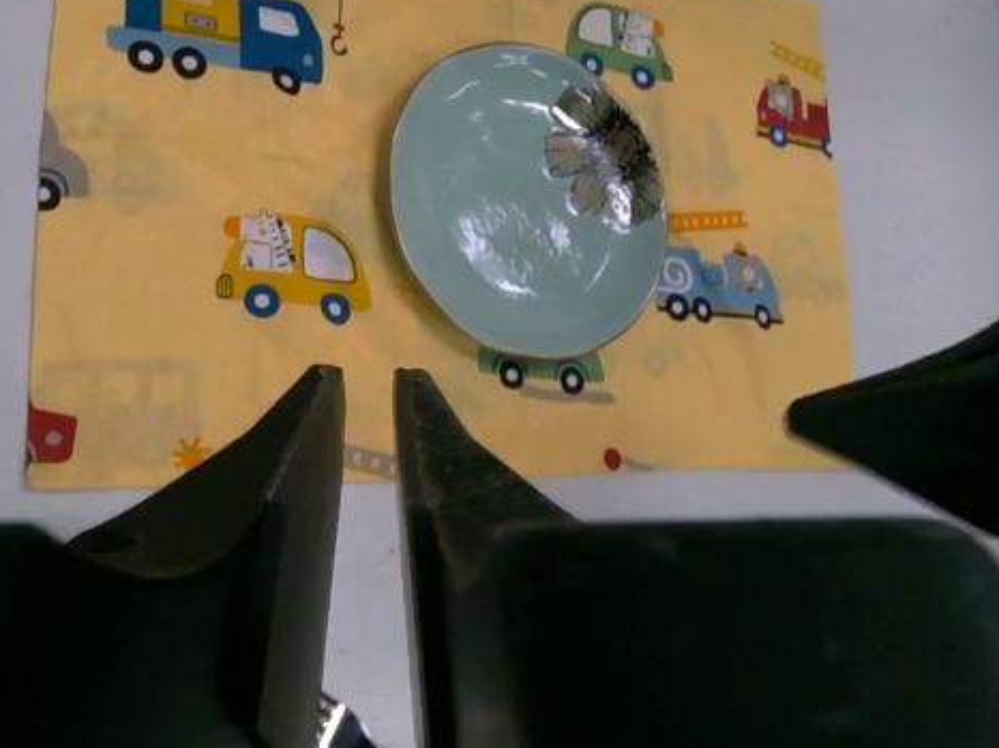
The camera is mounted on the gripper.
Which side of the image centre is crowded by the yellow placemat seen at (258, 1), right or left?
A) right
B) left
B)
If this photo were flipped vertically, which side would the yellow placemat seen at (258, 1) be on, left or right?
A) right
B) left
B)
